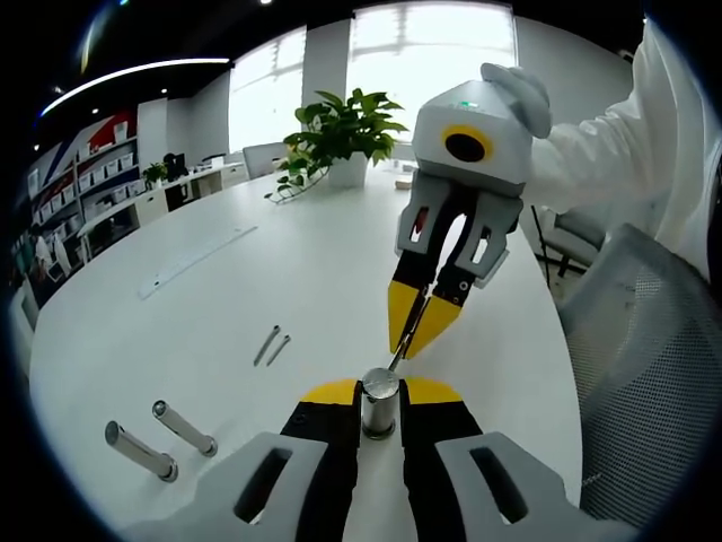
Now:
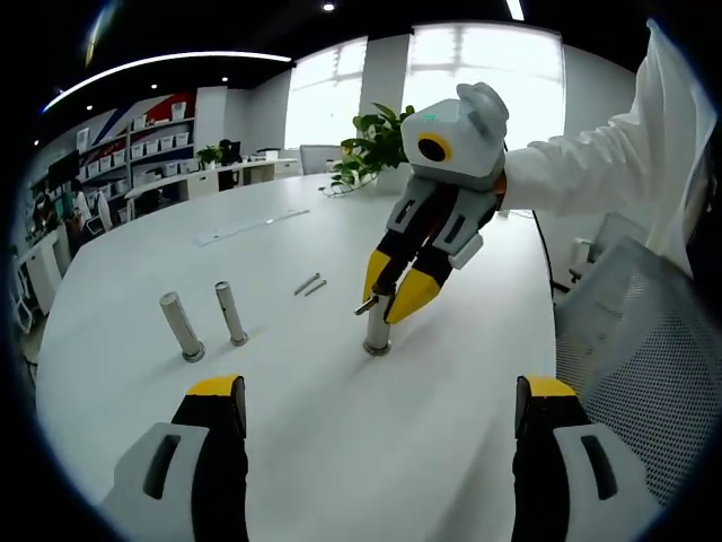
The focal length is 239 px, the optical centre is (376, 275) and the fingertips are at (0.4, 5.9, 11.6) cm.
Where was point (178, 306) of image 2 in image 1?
[123, 436]
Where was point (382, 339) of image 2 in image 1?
[385, 419]
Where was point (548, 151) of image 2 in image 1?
[560, 144]
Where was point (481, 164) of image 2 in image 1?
[521, 165]
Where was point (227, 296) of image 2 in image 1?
[173, 419]
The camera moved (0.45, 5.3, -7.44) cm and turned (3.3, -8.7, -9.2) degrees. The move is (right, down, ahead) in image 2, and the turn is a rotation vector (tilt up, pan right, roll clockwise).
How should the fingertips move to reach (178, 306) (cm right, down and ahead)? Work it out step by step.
In image 1: (123, 436)
Lens distortion: too large to triangulate
Estimated depth ≈ 14.6 cm
Right of the camera ≈ -16.4 cm
Down from the camera ≈ 2.5 cm
From the fingertips = (right, down, depth) - fingertips = (-16.4, 2.5, 14.6) - (0.4, 5.9, 11.6) = (-16.8, -3.4, 3.0) cm
Between the fingers? no
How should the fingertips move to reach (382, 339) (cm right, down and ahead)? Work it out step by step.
In image 1: (385, 419)
Lens distortion: too large to triangulate
Estimated depth ≈ 20.3 cm
Right of the camera = (x - centre x) * depth / focal length = (382 - 376) * 20.3 / 239 = 0.5 cm
Down from the camera = (y - centre y) * depth / focal length = (339 - 275) * 20.3 / 239 = 5.4 cm
From the fingertips = (right, down, depth) - fingertips = (0.5, 5.4, 20.3) - (0.4, 5.9, 11.6) = (0.1, -0.5, 8.7) cm
Between the fingers? no
